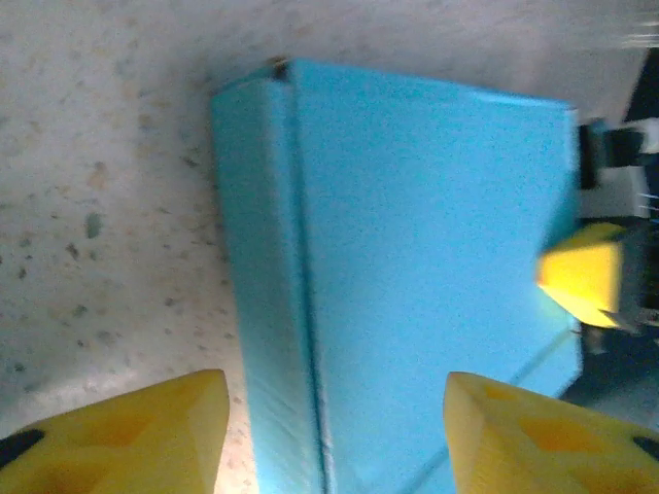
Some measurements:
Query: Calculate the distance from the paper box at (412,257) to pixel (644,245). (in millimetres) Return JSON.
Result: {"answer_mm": 171}
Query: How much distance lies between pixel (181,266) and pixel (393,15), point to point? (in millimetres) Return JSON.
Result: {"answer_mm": 112}
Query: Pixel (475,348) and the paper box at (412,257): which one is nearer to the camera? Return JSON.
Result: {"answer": "paper box at (412,257)"}
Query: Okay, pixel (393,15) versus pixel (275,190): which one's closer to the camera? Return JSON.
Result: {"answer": "pixel (275,190)"}
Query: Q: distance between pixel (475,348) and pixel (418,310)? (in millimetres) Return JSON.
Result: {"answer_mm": 46}
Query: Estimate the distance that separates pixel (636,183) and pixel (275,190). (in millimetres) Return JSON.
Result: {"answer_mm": 248}
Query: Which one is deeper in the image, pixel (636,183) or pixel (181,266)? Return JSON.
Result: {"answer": "pixel (636,183)"}
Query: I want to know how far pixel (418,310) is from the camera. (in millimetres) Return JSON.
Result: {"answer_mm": 130}
